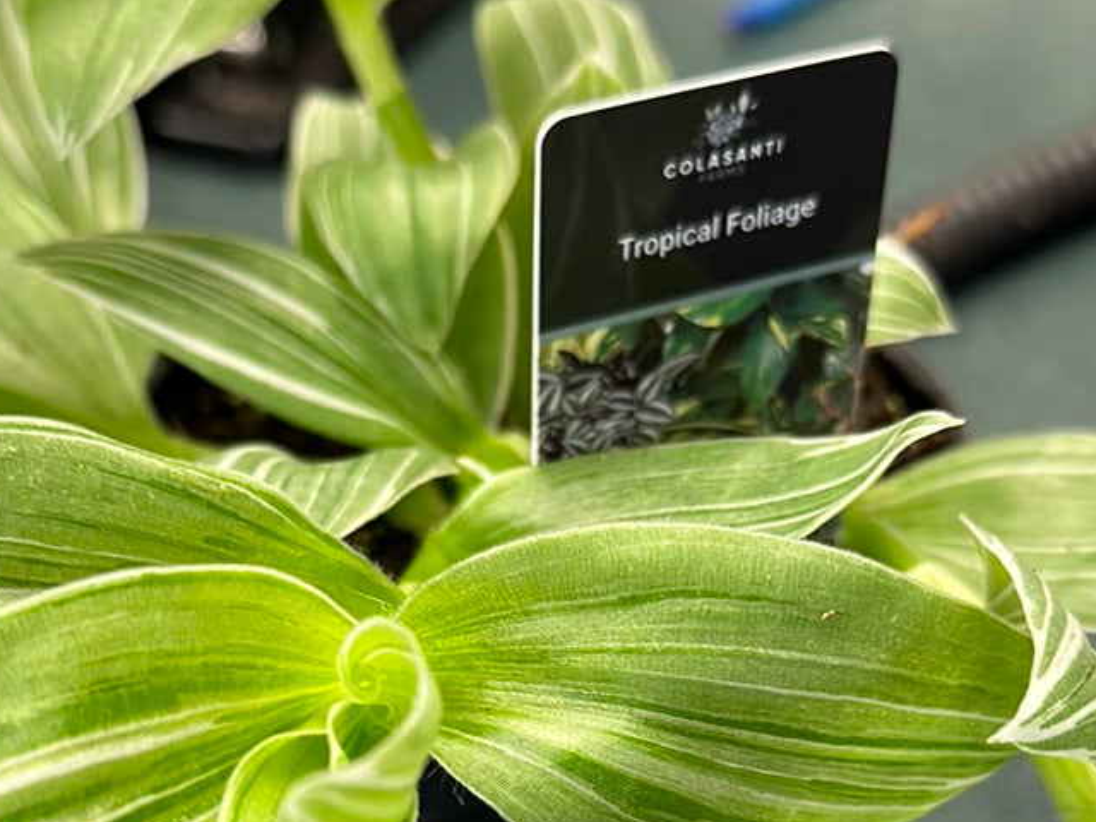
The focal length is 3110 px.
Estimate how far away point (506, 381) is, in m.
0.480
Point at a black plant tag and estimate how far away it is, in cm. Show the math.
Position in the image: (709, 256)
Opposite edges: (543, 459), (865, 48)
Apparent size = sqrt((865 - 543)**2 + (459 - 48)**2) = 522 px
Real size ~ 7.0 cm
Distance from the camera = focal length * real size / apparent size = 3110 * 7.0 / 522 = 41.7 cm
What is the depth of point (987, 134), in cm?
74.9
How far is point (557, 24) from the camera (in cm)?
51.2
